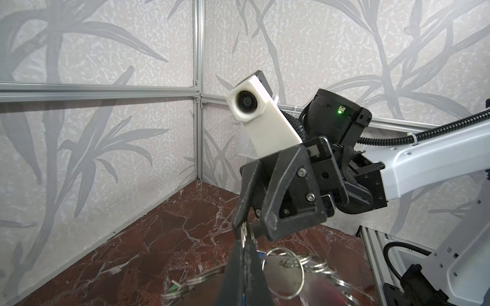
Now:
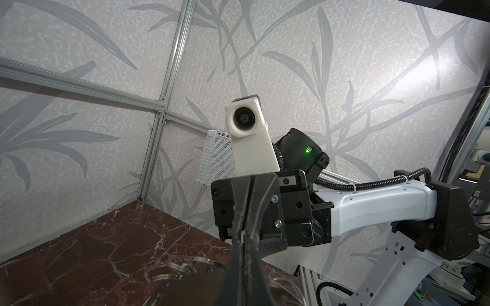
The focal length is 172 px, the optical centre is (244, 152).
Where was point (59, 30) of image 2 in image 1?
[99, 47]
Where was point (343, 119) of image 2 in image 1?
[408, 47]
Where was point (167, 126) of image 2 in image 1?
[205, 109]
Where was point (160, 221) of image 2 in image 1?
[217, 195]
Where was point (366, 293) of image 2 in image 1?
[448, 254]
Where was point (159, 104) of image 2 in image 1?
[194, 90]
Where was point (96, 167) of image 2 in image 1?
[158, 157]
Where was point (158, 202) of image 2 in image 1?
[213, 179]
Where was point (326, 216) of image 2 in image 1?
moved
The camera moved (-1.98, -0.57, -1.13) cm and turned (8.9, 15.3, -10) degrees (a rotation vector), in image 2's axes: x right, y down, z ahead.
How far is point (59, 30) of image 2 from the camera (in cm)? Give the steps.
In image 1: (99, 47)
Lens distortion: small, but non-square pixels can throw off triangulation
Depth by eye ≈ 36.9 cm
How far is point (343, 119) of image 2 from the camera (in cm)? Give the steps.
In image 1: (408, 47)
Lens distortion: small, but non-square pixels can throw off triangulation
Depth by eye ≈ 61.7 cm
